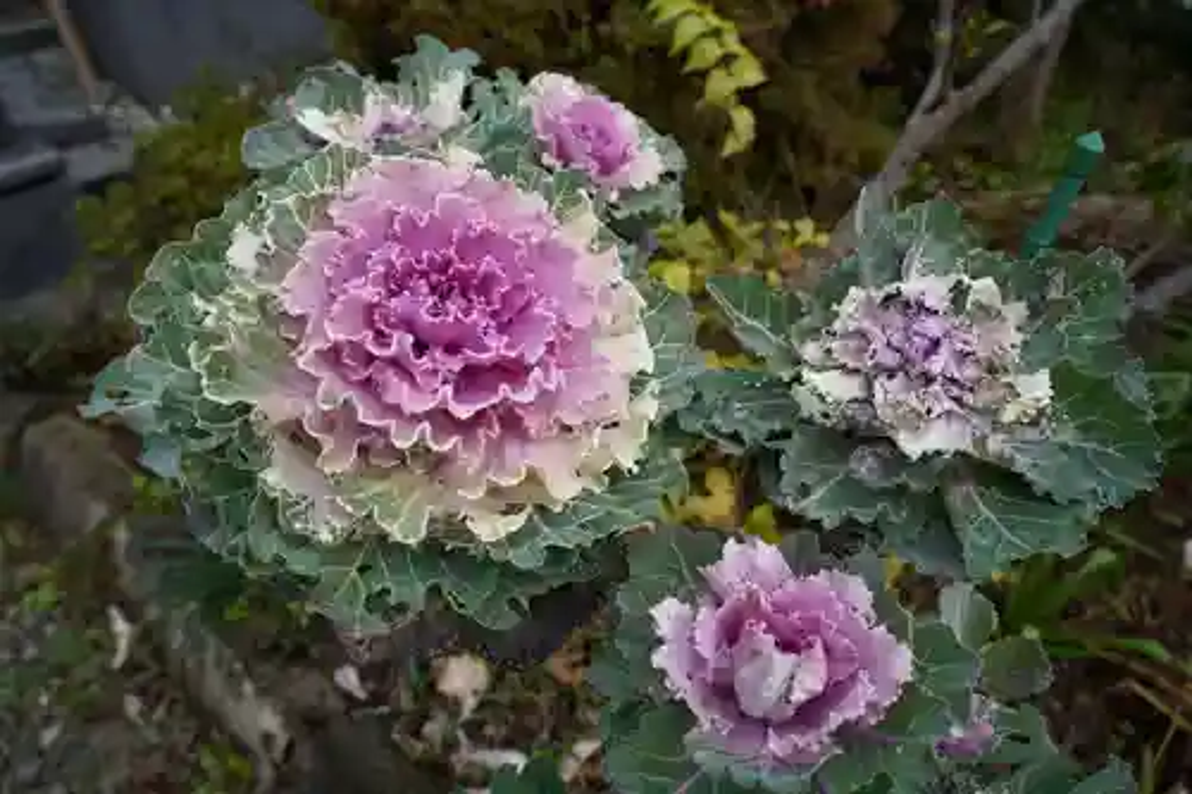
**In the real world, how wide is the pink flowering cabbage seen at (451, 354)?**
Approx. 20.0 centimeters.

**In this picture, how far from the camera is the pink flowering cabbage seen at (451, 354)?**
Approx. 97.9 centimeters.

